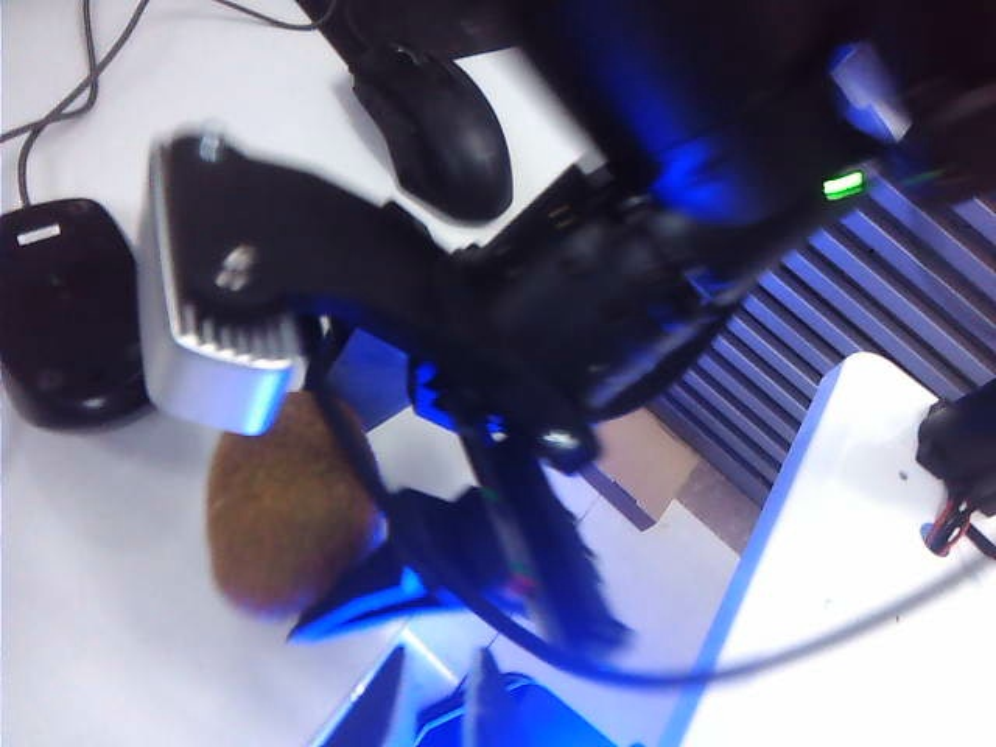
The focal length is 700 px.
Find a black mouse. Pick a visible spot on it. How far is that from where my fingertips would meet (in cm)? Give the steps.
Where the fingertips would meet: at (442, 658), depth ~ 9.5 cm
Black mouse: at (441, 128), depth ~ 36.0 cm
Forward = object depth - fingertip depth = 36.0 - 9.5 = 26.5 cm
Right of the fingertips ~ -2.6 cm
Down from the fingertips ~ -16.4 cm
Distance = sqrt(forward**2 + right**2 + down**2) = sqrt(26.5**2 + (-2.6)**2 + (-16.4)**2) = 31.3 cm
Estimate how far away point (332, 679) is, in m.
0.253
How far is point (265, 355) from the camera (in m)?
0.126
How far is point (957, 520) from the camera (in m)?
0.400
